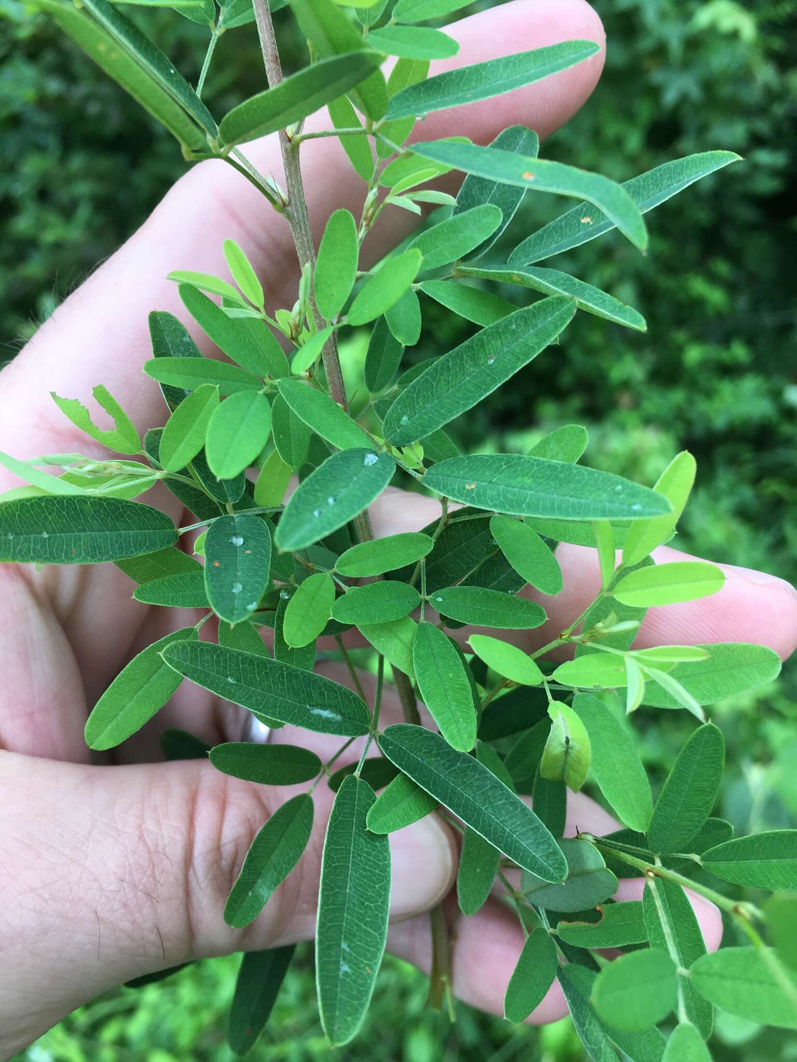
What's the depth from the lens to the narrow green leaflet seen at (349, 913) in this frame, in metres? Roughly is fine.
About 0.14 metres.

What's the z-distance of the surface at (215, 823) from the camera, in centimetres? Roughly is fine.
About 19 centimetres.

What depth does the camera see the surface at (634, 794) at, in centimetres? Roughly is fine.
About 14 centimetres.

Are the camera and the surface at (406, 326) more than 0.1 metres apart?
Yep.

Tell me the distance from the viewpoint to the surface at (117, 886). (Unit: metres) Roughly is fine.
About 0.18 metres.

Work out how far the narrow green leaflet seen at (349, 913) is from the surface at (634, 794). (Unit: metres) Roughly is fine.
About 0.04 metres.

